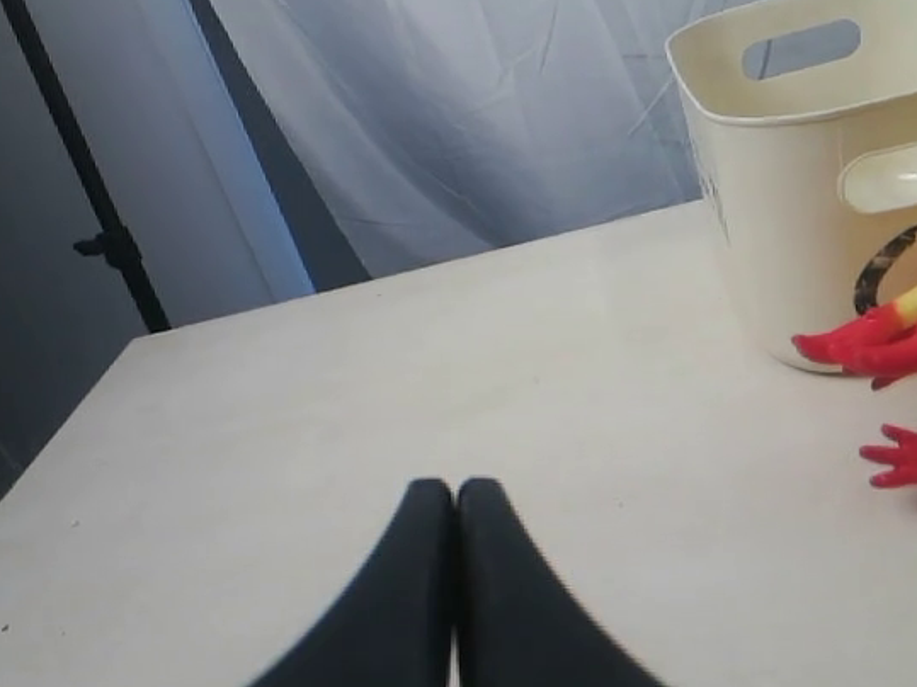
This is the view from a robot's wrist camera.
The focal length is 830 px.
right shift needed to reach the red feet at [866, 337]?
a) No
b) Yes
b
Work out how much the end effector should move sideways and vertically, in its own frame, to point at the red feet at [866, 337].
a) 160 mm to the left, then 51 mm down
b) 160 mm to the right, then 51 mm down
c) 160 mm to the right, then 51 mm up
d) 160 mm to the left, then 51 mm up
b
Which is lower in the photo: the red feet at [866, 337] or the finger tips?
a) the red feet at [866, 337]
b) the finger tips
b
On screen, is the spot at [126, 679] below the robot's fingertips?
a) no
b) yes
b
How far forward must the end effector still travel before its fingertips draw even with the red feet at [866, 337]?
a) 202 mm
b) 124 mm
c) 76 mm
a
